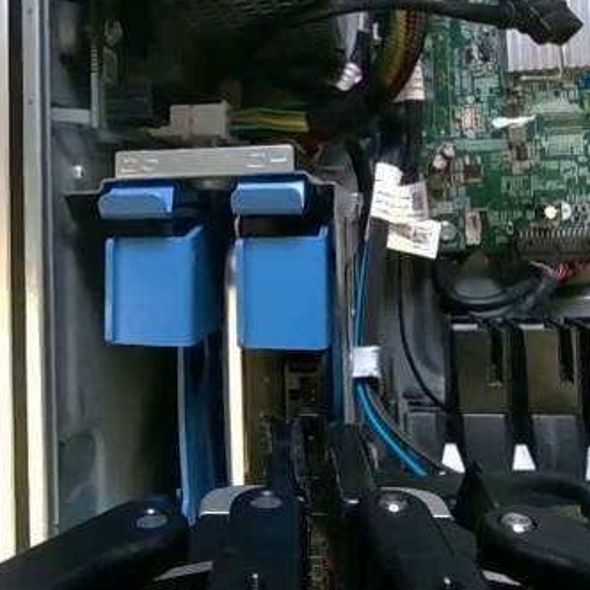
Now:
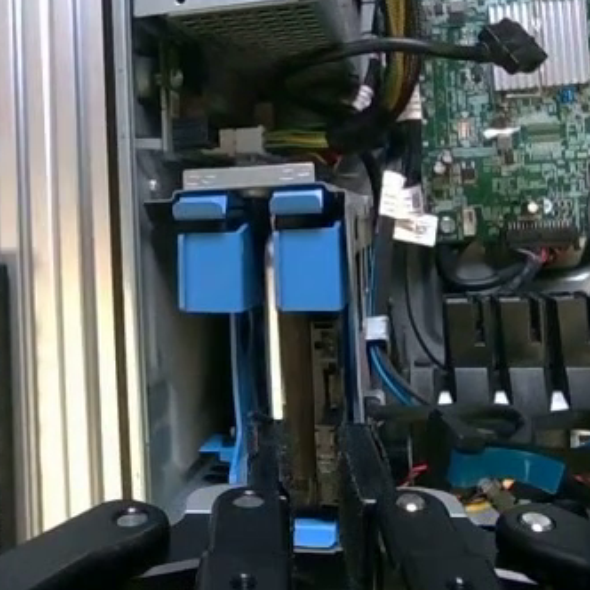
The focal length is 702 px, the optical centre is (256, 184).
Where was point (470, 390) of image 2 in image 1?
[482, 441]
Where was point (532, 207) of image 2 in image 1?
[549, 211]
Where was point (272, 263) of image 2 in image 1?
[234, 281]
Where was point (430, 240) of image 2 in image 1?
[432, 251]
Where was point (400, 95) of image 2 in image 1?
[401, 67]
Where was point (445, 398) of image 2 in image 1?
[451, 452]
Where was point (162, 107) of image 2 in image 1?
[93, 69]
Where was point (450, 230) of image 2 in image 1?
[450, 237]
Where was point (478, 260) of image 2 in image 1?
[482, 273]
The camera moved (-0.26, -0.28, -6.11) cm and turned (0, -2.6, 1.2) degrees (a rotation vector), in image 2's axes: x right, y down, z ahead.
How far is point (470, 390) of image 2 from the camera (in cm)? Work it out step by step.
Same point in image 1: (482, 441)
Lens distortion: small
Corrected for the turn = (482, 441) rotated by (0, 2.6, -1.2) degrees = (523, 440)
Disparity in x = 523 − 470 = 53 px
Pixels from centre = 523 − 256 = 267 px
Depth = (focal length × move right − pixels from centre × move ahead) ÷ disparity = (702 × (-0.26) − 267 × (-6.11)) ÷ 53 = (-182.52 − (-1631.37)) ÷ 53 = 1448.85 ÷ 53 = 27.3 cm
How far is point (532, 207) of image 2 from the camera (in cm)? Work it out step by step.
Same point in image 1: (549, 211)
Lens distortion: small
Corrected for the turn = (549, 211) rotated by (0, 2.6, -1.2) degrees = (588, 205)
Disparity in x = 588 − 532 = 56 px
Pixels from centre = 588 − 256 = 332 px
Depth = (focal length × move right − pixels from centre × move ahead) ÷ disparity = (702 × (-0.26) − 332 × (-6.11)) ÷ 56 = (-182.52 − (-2028.52)) ÷ 56 = 1846 ÷ 56 = 33.0 cm
